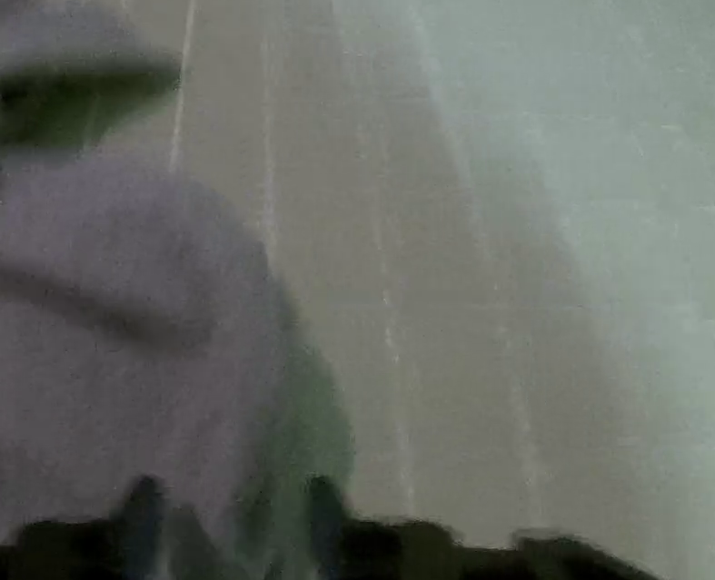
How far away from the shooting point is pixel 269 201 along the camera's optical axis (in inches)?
9.96

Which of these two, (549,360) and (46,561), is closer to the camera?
(46,561)

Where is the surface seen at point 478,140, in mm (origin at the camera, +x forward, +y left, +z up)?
(281, -52, 63)

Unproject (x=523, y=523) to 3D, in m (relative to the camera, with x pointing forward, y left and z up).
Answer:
(0.192, -0.052, -0.069)

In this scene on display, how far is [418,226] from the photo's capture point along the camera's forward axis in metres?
0.251

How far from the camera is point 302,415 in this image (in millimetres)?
204

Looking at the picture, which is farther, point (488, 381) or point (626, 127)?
point (626, 127)

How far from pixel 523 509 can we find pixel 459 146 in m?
0.151

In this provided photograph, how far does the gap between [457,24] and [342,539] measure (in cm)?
30.2

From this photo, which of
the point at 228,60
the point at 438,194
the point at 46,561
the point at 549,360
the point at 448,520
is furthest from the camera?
the point at 228,60

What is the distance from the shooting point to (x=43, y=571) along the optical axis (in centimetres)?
7.0

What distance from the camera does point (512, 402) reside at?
214 mm

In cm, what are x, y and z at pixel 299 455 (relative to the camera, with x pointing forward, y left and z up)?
(19.2, 1.6, -4.8)

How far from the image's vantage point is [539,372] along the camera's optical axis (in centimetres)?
22.0

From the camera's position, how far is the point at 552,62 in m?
0.321

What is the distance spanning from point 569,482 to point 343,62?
0.690ft

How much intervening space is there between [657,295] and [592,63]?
0.474ft

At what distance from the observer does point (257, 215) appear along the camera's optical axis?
0.816ft

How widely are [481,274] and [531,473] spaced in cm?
7.4

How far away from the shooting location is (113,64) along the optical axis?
0.946 ft

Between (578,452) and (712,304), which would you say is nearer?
(578,452)

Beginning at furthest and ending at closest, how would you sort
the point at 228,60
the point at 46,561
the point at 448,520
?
the point at 228,60, the point at 448,520, the point at 46,561
